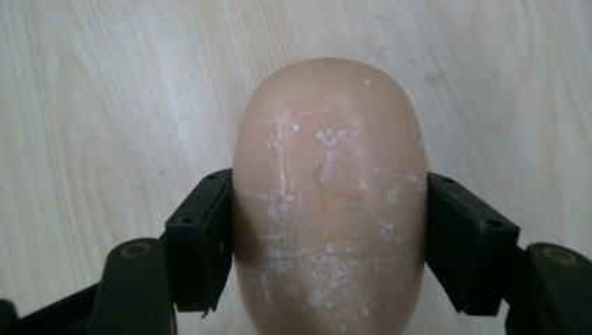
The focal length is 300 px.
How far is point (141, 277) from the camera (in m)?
0.057
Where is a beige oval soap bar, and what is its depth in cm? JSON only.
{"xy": [330, 176], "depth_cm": 7.3}
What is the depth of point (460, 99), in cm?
12.6
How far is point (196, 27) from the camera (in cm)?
12.8
